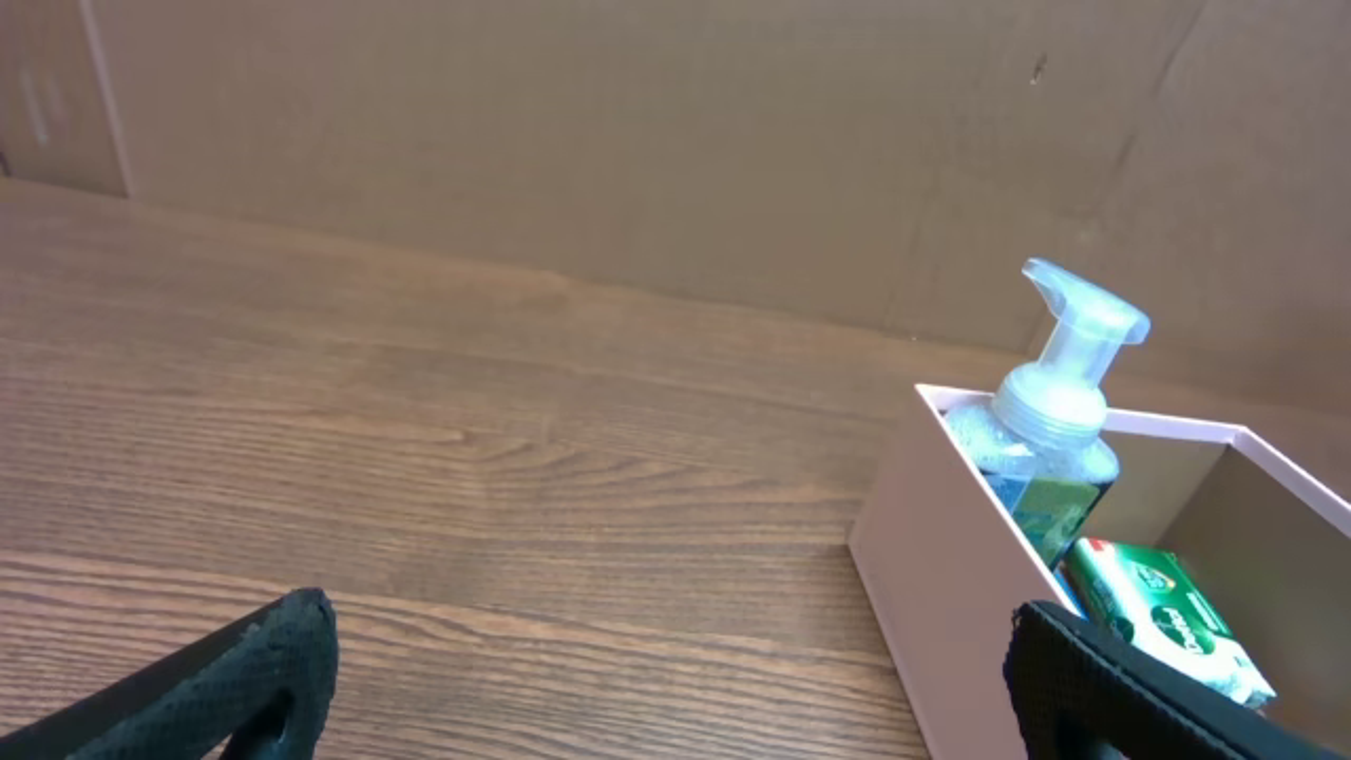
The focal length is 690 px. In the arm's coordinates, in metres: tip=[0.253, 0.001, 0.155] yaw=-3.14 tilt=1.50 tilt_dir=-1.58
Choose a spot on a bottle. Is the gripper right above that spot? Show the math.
Bottle: at (1029, 431)
Going straight down, the gripper lands: below the picture
Offset right in the picture: about 0.159 m
Offset up in the picture: about 0.172 m
Picture right, in the arm's axes = (cos(yaw), sin(yaw)) = (cos(-3.14), sin(-3.14)) = (-1.000, -0.002)
Picture up, in the arm's axes = (-sin(yaw), cos(yaw)) = (0.002, -1.000)
Move = offset right * picture right + offset up * picture up = 0.159 * (-1.000, -0.002) + 0.172 * (0.002, -1.000) = (-0.159, -0.172) m
New position = tip + move = (0.253, 0.001) + (-0.159, -0.172) = (0.094, -0.171) m
Distance to move = sqrt((-0.159)^2 + (-0.172)^2) = 0.234 m
Lined up (within 0.02 m)? 0.234 >= 0.02, so no
